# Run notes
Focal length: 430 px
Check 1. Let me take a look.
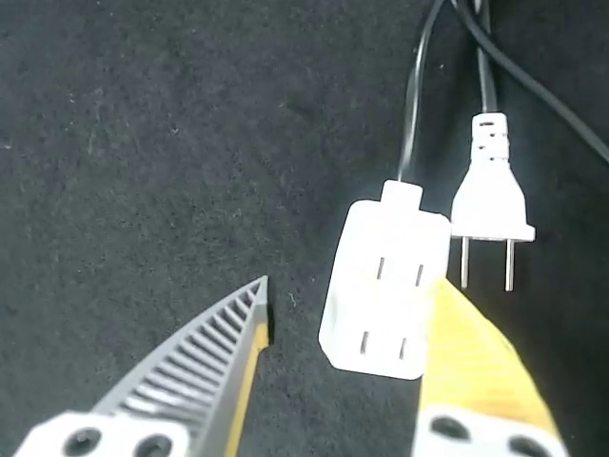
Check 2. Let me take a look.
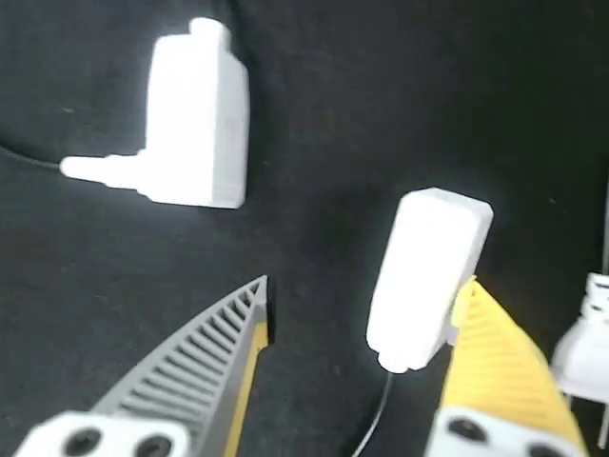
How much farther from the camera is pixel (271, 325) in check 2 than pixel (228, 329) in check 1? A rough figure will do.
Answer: 2cm
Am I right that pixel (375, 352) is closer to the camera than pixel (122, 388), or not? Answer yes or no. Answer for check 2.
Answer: no
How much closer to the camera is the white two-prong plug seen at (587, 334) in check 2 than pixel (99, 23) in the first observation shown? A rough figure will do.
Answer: 2cm
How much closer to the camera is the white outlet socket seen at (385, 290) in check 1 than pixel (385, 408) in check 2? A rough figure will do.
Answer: 3cm
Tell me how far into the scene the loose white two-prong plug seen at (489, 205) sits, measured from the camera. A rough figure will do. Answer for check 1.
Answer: 12cm
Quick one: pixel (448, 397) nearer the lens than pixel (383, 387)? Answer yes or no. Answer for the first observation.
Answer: yes
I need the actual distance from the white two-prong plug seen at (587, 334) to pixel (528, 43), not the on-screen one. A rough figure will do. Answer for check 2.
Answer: 9cm
